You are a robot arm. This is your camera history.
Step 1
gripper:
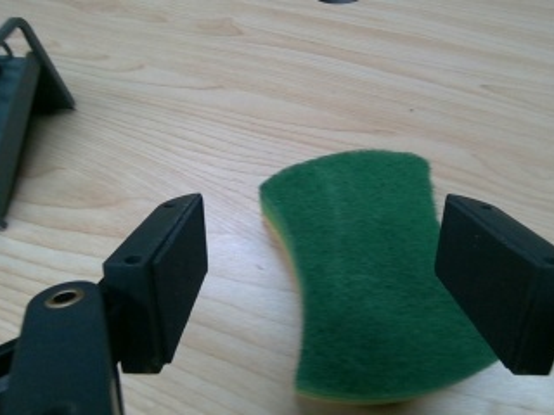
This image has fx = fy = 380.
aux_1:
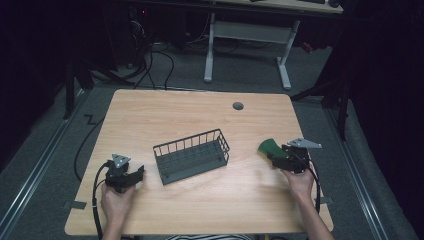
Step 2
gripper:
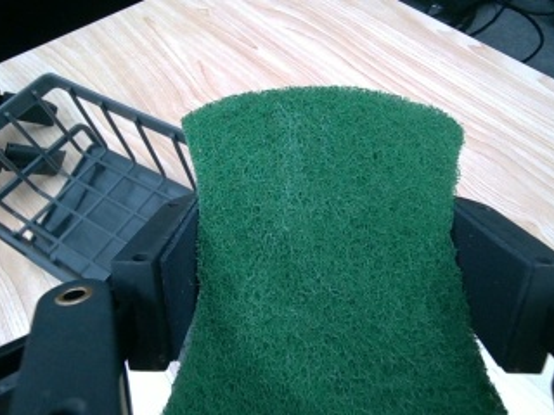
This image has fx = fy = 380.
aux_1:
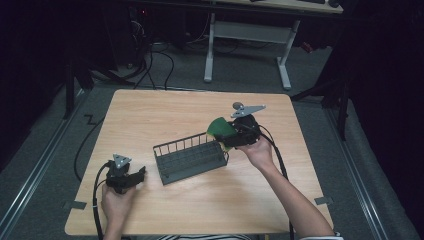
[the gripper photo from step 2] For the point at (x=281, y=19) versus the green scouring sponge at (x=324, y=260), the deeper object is the point at (x=281, y=19).
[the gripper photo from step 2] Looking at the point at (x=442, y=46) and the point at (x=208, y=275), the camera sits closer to the point at (x=208, y=275).
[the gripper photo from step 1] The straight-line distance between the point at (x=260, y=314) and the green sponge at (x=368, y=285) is 0.051 meters.
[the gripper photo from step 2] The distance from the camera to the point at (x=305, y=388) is 0.071 meters.
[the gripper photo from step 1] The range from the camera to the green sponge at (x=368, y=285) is 0.133 meters.
